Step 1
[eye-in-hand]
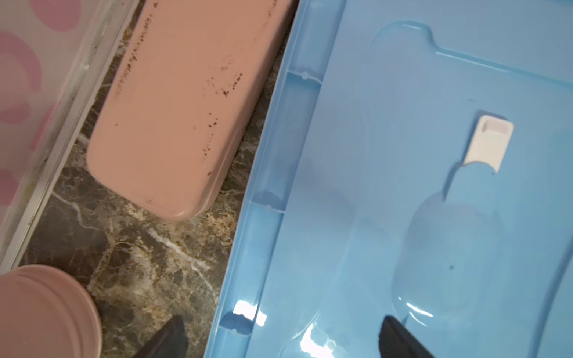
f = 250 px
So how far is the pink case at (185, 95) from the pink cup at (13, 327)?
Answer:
14.3cm
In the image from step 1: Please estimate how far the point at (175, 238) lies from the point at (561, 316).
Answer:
23.2cm
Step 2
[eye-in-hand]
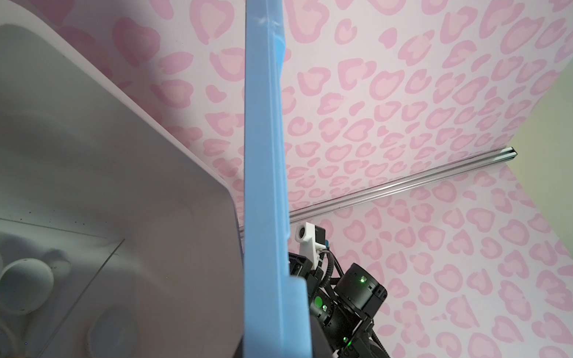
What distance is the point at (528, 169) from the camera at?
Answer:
80.6cm
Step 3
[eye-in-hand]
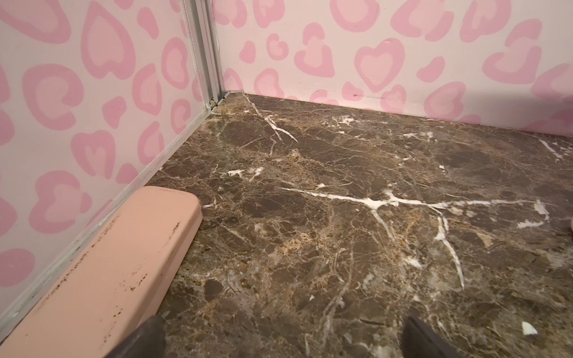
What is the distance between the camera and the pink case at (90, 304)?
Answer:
15.9cm
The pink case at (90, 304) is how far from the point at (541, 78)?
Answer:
56.9cm
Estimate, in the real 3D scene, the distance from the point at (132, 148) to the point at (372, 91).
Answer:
38.4cm
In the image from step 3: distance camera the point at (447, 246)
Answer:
22.8cm
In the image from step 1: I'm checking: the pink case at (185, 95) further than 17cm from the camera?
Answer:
nope
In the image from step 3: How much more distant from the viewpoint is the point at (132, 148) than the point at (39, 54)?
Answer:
11.6cm
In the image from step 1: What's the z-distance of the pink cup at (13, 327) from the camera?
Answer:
12.0cm
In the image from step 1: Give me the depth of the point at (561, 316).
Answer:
14.1cm
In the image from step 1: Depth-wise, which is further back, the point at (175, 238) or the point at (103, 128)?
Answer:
the point at (175, 238)
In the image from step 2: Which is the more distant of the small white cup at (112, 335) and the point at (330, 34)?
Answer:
the point at (330, 34)
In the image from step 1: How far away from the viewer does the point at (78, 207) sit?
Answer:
16.4cm
